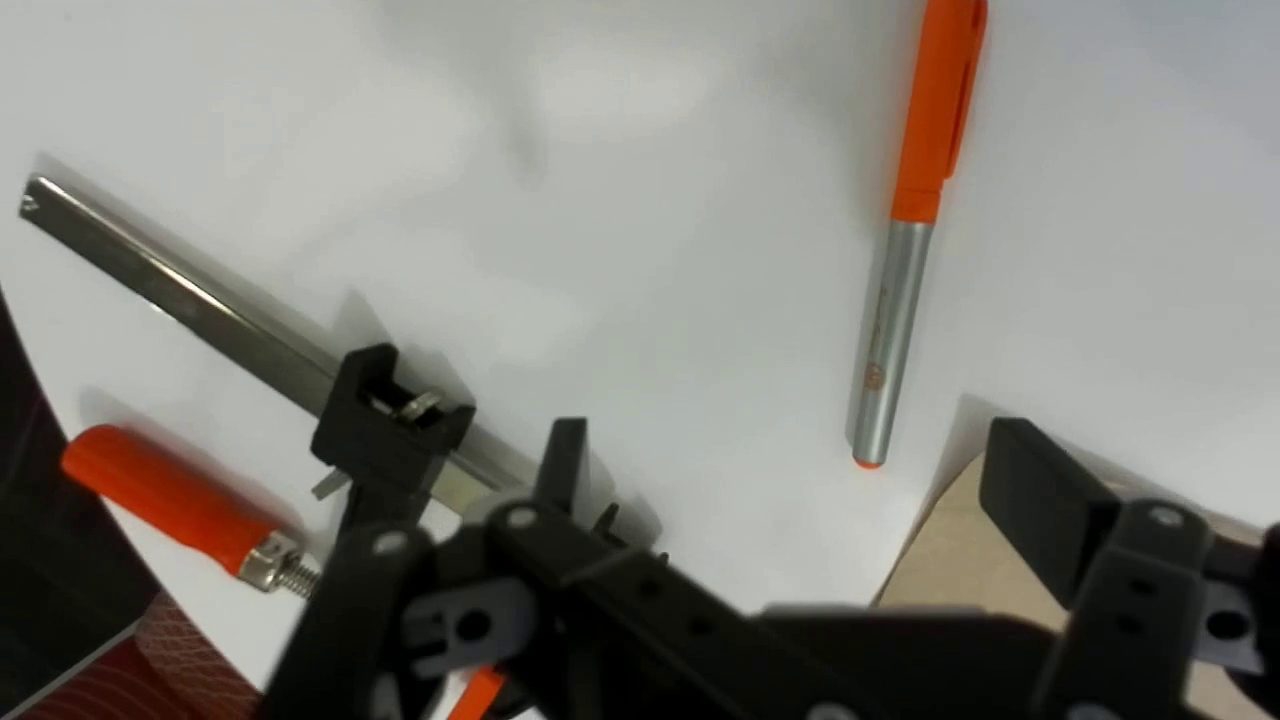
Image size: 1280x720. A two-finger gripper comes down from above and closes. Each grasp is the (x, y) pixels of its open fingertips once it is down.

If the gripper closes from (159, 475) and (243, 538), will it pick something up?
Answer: No

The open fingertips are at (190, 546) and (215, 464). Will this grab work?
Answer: Yes

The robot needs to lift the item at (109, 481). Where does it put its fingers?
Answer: [[176, 556], [207, 437]]

